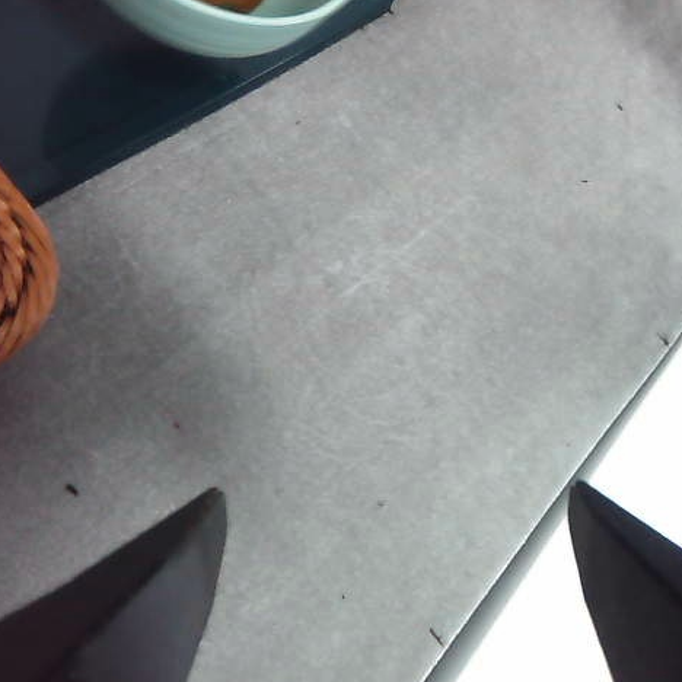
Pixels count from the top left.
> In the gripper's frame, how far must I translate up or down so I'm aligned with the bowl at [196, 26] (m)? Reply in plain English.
The TCP, moving up or down in the gripper's own frame to center on the bowl at [196, 26], needs to go 0.09 m up.
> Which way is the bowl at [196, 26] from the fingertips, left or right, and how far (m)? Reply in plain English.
The side-to-side move that centers the gripper on the bowl at [196, 26] is 0.08 m to the left.
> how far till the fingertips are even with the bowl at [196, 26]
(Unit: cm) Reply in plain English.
Along the gripper's pointing direction, the bowl at [196, 26] lies ahead of the fingertips by 16 cm.
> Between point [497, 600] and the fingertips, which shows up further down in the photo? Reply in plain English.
In the photo, point [497, 600] appears further down.
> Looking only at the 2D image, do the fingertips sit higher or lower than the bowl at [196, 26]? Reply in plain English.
The fingertips are lower in the 2D image.
